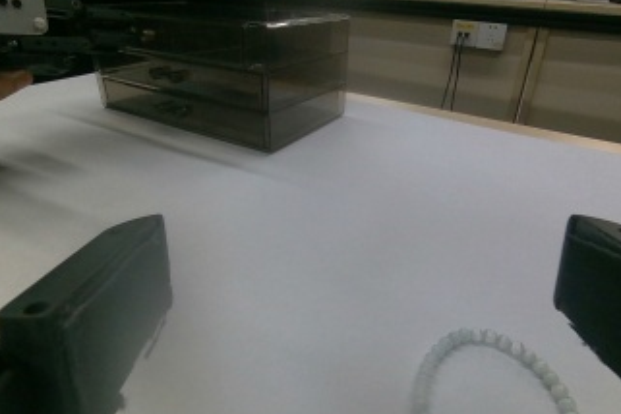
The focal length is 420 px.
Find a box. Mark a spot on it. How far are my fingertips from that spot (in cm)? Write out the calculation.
Where the fingertips would meet: at (357, 227), depth ≈ 11.2 cm
Box: at (233, 72), depth ≈ 34.6 cm
Ahead = object depth - fingertip depth = 34.6 - 11.2 = 23.4 cm
Right of the fingertips ≈ -8.4 cm
Down from the fingertips ≈ -11.4 cm
Straight-line distance = sqrt(ahead^2 + right^2 + down^2) = sqrt(23.4^2 + (-8.4)^2 + (-11.4)^2) = 27.4 cm
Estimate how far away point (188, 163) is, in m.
0.342
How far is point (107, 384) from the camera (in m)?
0.065
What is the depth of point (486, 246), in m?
0.249
